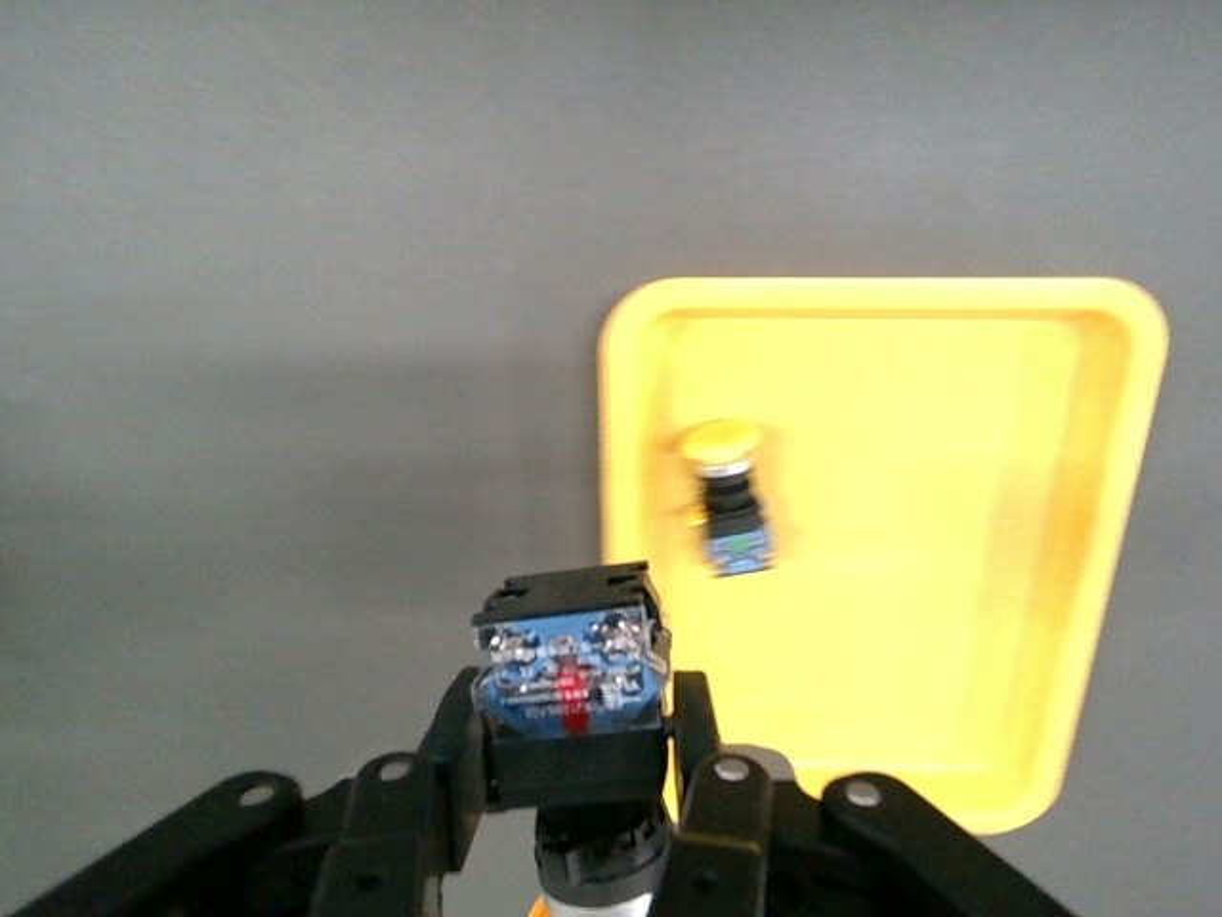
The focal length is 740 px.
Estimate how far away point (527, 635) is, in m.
0.13
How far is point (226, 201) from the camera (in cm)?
37.5
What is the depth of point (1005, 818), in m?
0.44
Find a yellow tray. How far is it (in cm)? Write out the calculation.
Location: (948, 457)
Edges: (604, 555), (1116, 555)
Span in the image = 1116 - 604 = 512 px
Actual span ≈ 26.6 cm
Depth = focal length × actual span / span in the image = 740 × 26.6 / 512 = 38.4 cm
